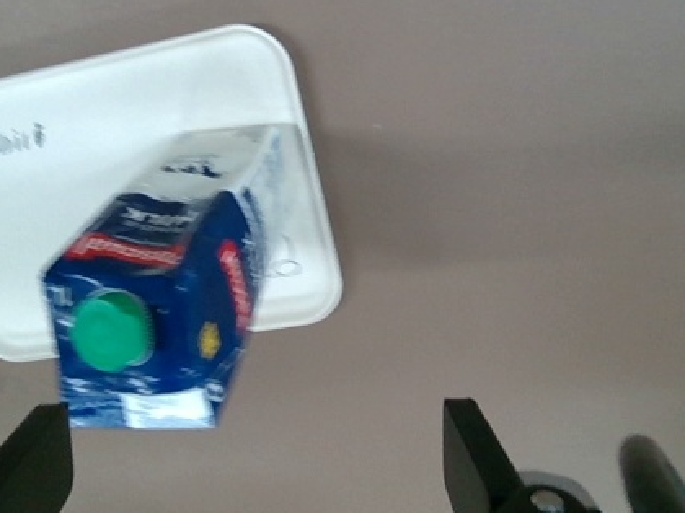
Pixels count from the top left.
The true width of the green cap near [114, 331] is 3.4 centimeters.
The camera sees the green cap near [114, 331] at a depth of 25.1 centimeters.
